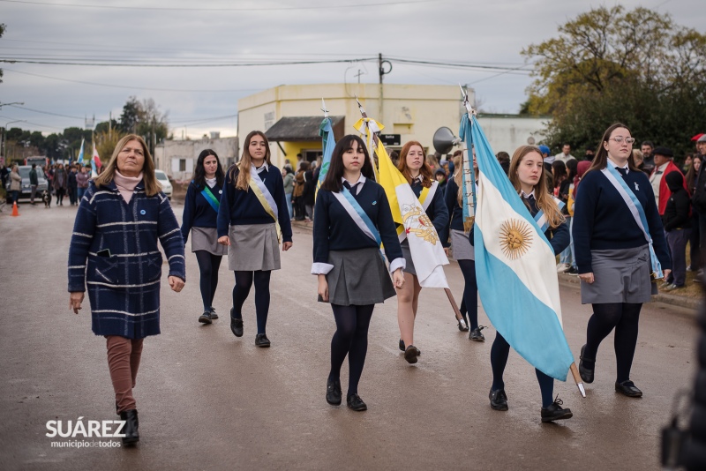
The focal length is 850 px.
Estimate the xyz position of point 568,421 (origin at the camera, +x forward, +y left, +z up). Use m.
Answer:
(6.25, -1.58, -1.36)

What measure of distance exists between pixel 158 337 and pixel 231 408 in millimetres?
2984

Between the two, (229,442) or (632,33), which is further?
(632,33)

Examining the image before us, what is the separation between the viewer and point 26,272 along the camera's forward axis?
14.8m

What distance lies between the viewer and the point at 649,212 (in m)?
7.01

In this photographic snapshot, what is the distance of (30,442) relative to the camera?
563 centimetres

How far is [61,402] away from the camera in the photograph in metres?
6.58

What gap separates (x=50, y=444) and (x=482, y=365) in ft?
13.1

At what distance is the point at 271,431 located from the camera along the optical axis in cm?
590

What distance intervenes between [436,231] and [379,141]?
41.0 inches

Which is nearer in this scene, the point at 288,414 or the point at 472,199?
the point at 288,414

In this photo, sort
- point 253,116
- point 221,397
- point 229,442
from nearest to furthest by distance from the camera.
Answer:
point 229,442 → point 221,397 → point 253,116

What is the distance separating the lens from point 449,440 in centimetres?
574

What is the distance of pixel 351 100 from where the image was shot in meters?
46.7

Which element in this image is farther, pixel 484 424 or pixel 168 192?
pixel 168 192

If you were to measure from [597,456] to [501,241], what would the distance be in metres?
1.81

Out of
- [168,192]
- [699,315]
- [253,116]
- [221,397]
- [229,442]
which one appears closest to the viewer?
[699,315]

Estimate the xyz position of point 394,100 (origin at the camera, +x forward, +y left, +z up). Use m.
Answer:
(46.62, -2.24, 7.34)

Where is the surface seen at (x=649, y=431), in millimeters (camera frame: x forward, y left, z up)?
(5945, -2066, -1366)

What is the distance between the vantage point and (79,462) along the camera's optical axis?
5285mm

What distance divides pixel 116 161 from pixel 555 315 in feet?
10.9

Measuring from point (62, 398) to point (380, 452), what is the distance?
2.75 m

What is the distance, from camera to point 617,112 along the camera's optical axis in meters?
27.5
